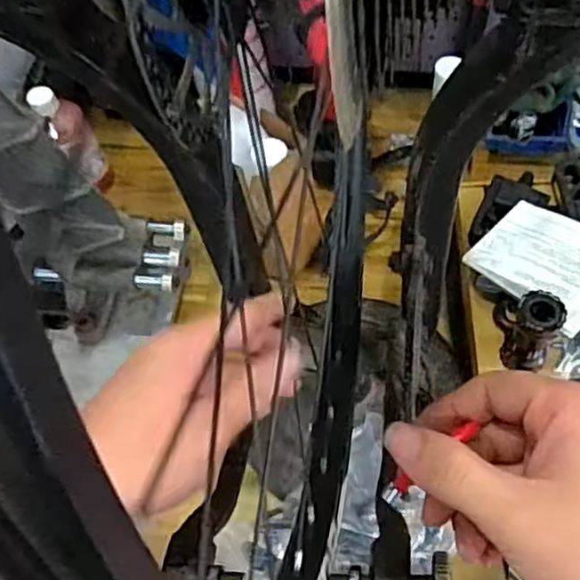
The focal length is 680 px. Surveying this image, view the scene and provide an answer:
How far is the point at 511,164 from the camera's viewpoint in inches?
35.72

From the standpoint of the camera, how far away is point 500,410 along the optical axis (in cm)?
26.6

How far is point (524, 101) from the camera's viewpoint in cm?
86.3

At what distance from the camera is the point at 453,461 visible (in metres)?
0.238

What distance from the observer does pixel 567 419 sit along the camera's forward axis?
237mm

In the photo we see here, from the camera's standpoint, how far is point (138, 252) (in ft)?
2.496

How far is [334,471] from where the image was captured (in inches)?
16.09
